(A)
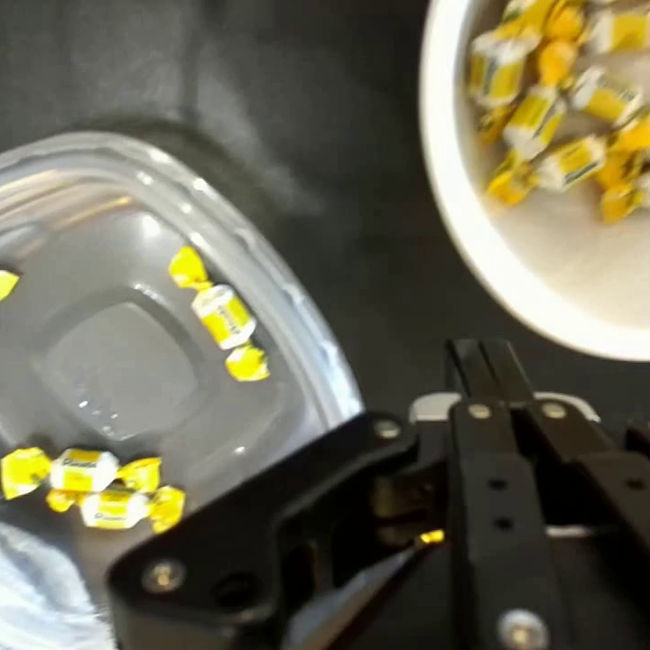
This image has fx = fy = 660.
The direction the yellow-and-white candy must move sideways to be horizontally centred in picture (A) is left.
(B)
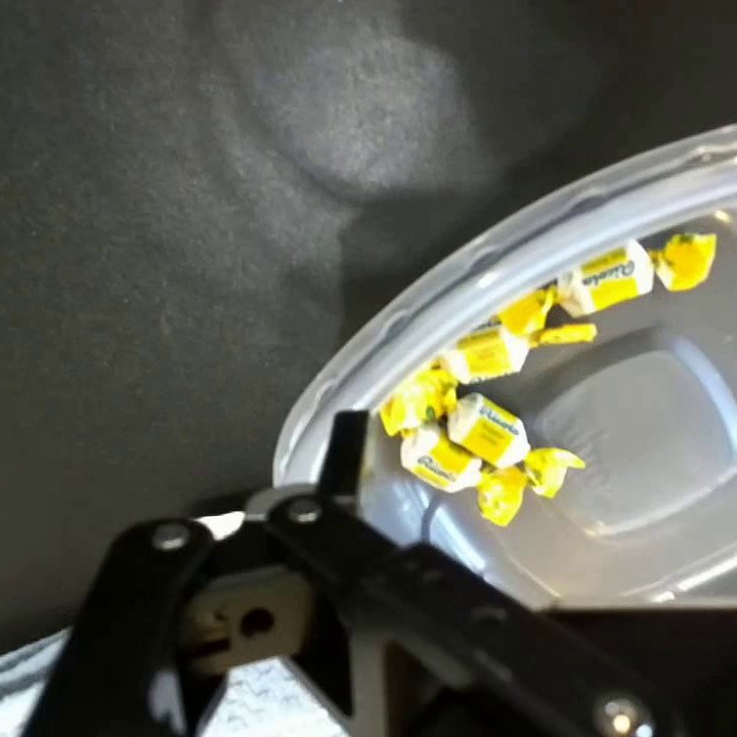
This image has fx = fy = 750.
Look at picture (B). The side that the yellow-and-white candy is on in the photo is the right.
